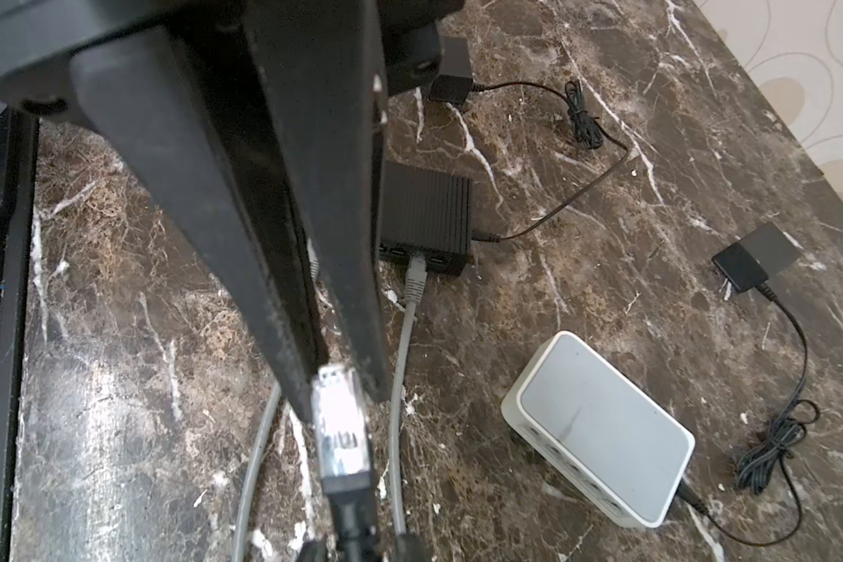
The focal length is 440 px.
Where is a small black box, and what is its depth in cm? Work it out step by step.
Location: (454, 81)
Edge pixels: (446, 101), (464, 39)
Apparent size = sqrt((464 - 446)^2 + (101 - 39)^2) = 65 px
True size: about 5.5 cm
Depth = focal length * true size / apparent size = 440 * 5.5 / 65 = 37.2 cm
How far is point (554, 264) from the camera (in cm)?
34.3
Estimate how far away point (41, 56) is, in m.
0.076
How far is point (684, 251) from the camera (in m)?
0.369
